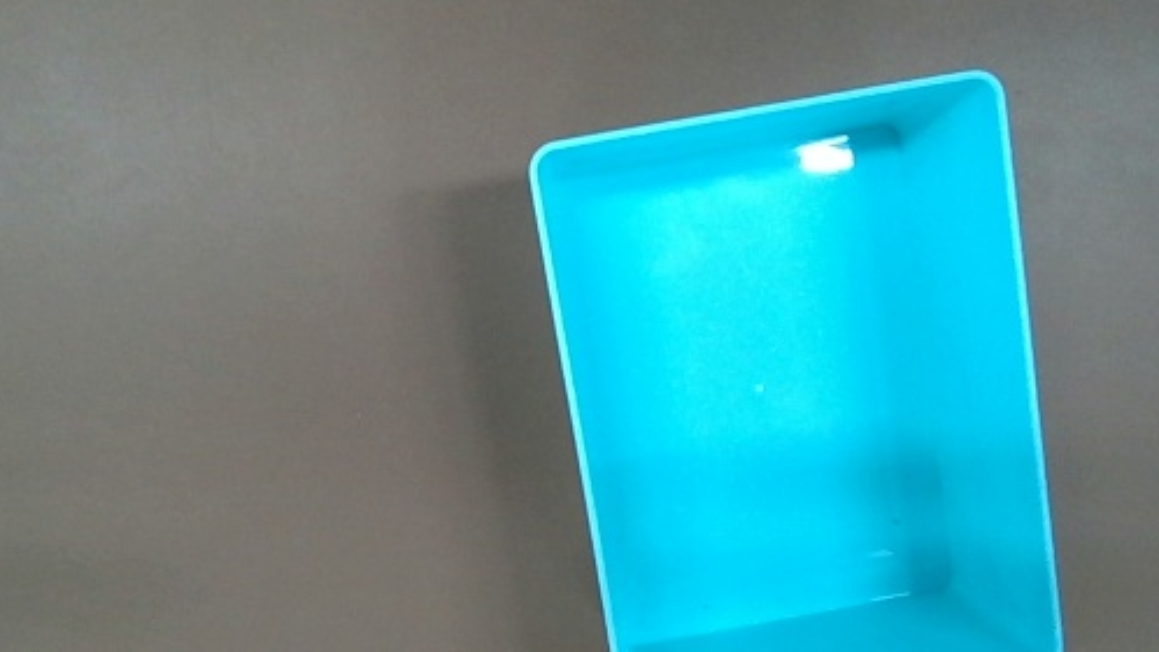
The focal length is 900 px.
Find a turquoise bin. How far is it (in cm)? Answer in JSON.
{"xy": [790, 282], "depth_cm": 55.2}
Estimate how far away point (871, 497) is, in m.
0.567
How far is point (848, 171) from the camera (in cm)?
54.6
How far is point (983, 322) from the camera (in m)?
0.481
